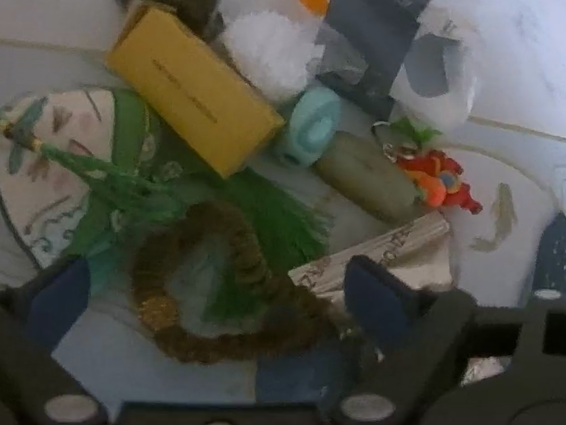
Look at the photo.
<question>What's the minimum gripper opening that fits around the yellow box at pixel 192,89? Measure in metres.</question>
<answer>0.03 metres</answer>
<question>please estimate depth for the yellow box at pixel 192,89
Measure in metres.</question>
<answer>0.19 metres</answer>
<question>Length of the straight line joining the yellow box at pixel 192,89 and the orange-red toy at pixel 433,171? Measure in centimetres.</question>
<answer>12 centimetres</answer>
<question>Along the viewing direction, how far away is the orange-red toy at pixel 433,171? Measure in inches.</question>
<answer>9 inches</answer>
